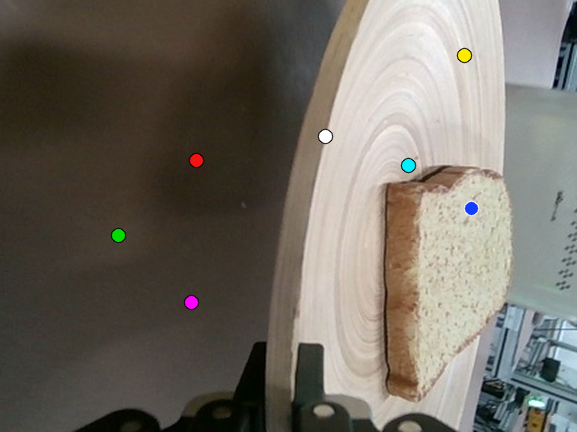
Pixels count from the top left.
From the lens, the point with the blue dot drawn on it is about 27.8 centimeters away.
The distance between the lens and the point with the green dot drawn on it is 20.5 centimeters.
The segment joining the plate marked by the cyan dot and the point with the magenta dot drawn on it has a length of 12.4 centimeters.
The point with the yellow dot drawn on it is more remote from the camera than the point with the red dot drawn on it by 3.6 centimeters.
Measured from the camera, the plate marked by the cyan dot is 25.3 centimeters away.
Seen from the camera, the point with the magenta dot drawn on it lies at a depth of 25.1 centimeters.
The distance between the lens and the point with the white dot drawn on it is 13.6 centimeters.
